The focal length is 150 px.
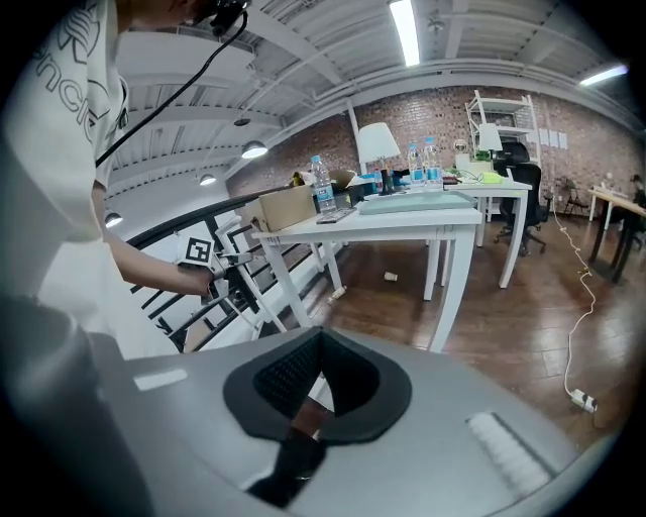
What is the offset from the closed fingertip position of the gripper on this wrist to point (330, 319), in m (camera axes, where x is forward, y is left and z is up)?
(0.940, -0.061, -0.415)

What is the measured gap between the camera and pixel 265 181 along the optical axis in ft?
13.950

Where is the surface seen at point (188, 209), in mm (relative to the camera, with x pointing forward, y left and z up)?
(3998, 4458, 1483)

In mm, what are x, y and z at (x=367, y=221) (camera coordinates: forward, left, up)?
(385, -117, 85)

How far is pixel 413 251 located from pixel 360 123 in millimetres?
2665

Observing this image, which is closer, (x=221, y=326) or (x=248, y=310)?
(x=221, y=326)

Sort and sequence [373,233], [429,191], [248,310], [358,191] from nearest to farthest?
[373,233], [429,191], [358,191], [248,310]

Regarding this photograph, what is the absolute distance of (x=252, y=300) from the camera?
1108mm

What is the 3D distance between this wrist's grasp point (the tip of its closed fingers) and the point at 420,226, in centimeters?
36.3

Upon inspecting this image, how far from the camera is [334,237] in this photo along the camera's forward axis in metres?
0.488

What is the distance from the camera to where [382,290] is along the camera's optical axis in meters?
1.164

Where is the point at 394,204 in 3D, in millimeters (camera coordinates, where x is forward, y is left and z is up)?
(413, -208, 146)

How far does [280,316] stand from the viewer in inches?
47.52

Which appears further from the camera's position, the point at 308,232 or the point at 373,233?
the point at 308,232

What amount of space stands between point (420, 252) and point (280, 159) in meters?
4.022

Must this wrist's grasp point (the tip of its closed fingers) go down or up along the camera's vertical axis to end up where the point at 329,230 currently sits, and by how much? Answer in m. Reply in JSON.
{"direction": "up", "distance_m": 0.124}

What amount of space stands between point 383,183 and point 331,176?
12.84 inches

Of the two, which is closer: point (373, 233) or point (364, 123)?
point (373, 233)

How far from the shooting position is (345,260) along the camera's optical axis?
1796 millimetres

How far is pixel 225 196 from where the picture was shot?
500.9 centimetres

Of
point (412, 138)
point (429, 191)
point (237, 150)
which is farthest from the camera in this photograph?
point (237, 150)

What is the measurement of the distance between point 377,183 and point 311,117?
2972mm

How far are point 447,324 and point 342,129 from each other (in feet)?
11.661

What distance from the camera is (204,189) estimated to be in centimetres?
432.2

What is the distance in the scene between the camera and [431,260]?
2.626 ft

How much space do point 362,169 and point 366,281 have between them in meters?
2.412

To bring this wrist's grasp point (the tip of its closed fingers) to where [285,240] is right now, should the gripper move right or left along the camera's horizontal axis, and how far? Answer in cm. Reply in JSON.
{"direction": "left", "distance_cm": 14.9}
